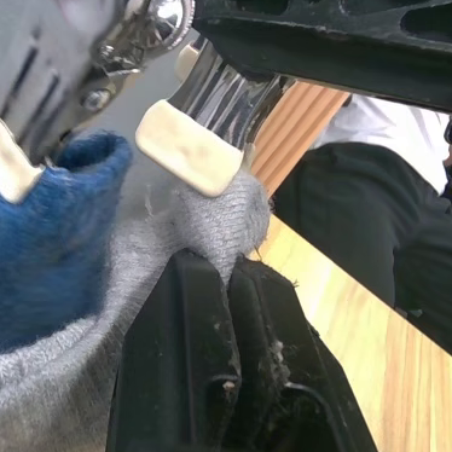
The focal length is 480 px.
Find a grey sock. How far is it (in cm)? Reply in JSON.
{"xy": [77, 376], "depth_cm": 8.4}
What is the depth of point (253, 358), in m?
0.067
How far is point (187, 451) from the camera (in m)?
0.050
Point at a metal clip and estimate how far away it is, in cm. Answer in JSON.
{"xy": [185, 121], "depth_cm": 8.0}
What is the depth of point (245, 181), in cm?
9.2
